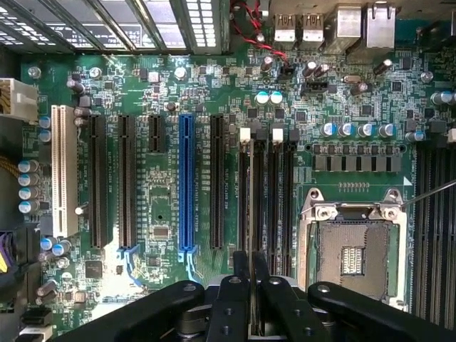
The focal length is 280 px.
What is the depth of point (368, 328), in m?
0.084
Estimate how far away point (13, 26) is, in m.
0.155
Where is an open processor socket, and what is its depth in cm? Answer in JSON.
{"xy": [353, 250], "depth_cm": 19.6}
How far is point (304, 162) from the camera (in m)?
0.195
